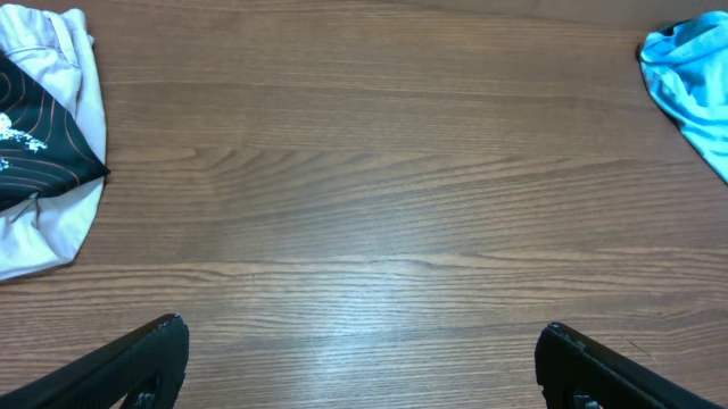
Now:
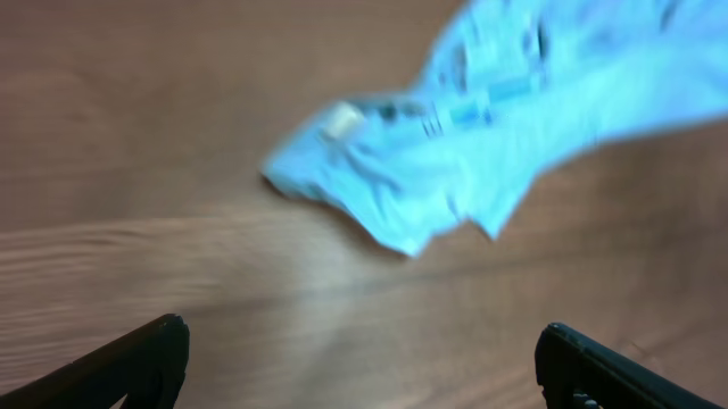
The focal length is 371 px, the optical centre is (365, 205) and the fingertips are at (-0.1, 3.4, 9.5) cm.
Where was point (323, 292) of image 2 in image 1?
[367, 335]
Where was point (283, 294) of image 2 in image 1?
[333, 334]
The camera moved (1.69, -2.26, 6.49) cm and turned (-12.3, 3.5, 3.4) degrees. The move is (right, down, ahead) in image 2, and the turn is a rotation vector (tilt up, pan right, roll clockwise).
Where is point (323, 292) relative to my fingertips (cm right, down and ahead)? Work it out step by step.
Same point in image 1: (367, 335)
Lens distortion: small
Without the rotation = (367, 335) rotated by (12.3, -3.5, -3.4) degrees = (350, 251)
Disparity in y = 251 - 292 = -41 px
Pixels from centre = 251 - 205 = 46 px
Depth = (focal length * move down - pixels from centre * move ahead) / disparity = (371 * (-2.26) - 46 * 6.49) / (-41) = (-838.46 - 298.54) / (-41) = -1137 / (-41) = 27.7 cm
Right of the camera = (x - centre x) * depth / focal length = (323 - 365) * 27.7 / 371 = -3.1 cm
Down from the camera = (y - centre y) * depth / focal length = (292 - 205) * 27.7 / 371 = 6.5 cm
From the fingertips = (right, down, depth) - fingertips = (-3.1, 6.5, 27.7) - (-0.1, 3.4, 9.5) = (-3.0, 3.1, 18.2) cm
Would closing now pinch that exact spot? no
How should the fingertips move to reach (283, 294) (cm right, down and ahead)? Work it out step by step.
Same point in image 1: (333, 334)
Lens distortion: small
Without the rotation = (333, 334) rotated by (12.3, -3.5, -3.4) degrees = (317, 252)
Disparity in y = 252 - 294 = -42 px
Pixels from centre = 252 - 205 = 47 px
Depth = (focal length * move down - pixels from centre * move ahead) / disparity = (371 * (-2.26) - 47 * 6.49) / (-42) = (-838.46 - 305.03) / (-42) = -1143.49 / (-42) = 27.2 cm
Right of the camera = (x - centre x) * depth / focal length = (283 - 365) * 27.2 / 371 = -6.0 cm
Down from the camera = (y - centre y) * depth / focal length = (294 - 205) * 27.2 / 371 = 6.5 cm
From the fingertips = (right, down, depth) - fingertips = (-6.0, 6.5, 27.2) - (-0.1, 3.4, 9.5) = (-5.9, 3.1, 17.7) cm
Would closing now pinch that exact spot? no
